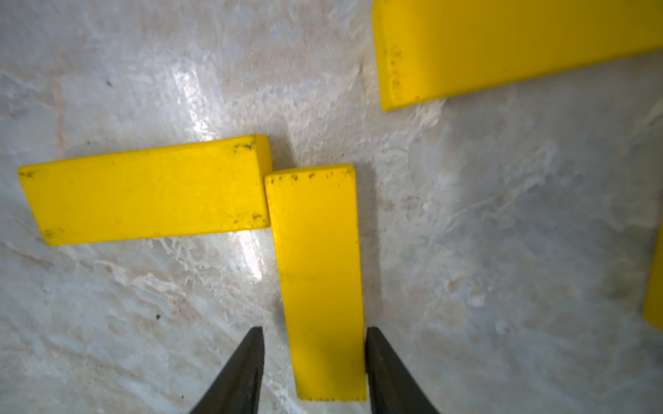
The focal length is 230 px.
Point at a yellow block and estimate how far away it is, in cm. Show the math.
Pixel: (190, 188)
Edges: (142, 150), (153, 236)
Size in pixels = √((153 − 142)² + (236 − 150)²) = 87 px
Physical size ≈ 2.8 cm
Distance from the camera = focal length × physical size ÷ size in pixels = 230 × 2.8 ÷ 87 = 7.4 cm
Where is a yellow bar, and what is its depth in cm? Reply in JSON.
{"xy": [450, 46], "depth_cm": 6.4}
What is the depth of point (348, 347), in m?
0.085
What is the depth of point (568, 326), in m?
0.094
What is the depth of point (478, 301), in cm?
9.5
